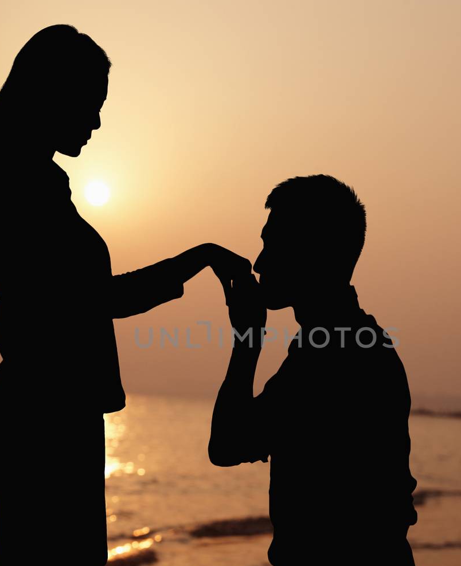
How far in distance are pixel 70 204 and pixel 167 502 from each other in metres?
14.3

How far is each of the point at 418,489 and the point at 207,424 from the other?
34.5m

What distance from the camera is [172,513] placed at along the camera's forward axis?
14961mm

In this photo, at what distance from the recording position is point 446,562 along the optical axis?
10143 millimetres

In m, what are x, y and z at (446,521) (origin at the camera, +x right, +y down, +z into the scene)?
(3.36, 3.71, 13.78)

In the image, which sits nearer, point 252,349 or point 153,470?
point 252,349

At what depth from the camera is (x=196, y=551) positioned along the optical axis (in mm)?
11524

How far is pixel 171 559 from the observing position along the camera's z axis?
1093 cm

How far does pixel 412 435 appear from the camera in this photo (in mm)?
41091

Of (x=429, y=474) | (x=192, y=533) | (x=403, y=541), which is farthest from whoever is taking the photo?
(x=429, y=474)

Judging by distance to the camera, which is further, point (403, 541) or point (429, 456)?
point (429, 456)

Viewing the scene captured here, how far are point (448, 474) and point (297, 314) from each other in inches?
813

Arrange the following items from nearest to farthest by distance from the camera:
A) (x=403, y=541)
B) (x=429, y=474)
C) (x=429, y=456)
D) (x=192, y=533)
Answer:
1. (x=403, y=541)
2. (x=192, y=533)
3. (x=429, y=474)
4. (x=429, y=456)

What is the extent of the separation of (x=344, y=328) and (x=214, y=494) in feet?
50.0

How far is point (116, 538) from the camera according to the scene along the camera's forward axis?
496 inches

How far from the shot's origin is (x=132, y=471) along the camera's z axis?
22.6 metres

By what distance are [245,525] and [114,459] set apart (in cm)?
1412

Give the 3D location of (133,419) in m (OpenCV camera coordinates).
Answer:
(-6.02, 8.54, 56.19)

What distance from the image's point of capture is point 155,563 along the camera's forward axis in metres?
10.6

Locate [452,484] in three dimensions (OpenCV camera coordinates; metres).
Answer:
(4.93, 4.47, 19.66)

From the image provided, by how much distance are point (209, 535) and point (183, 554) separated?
1452 mm

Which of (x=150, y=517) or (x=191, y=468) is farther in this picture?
(x=191, y=468)

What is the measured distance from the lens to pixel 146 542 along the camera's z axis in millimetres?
12252
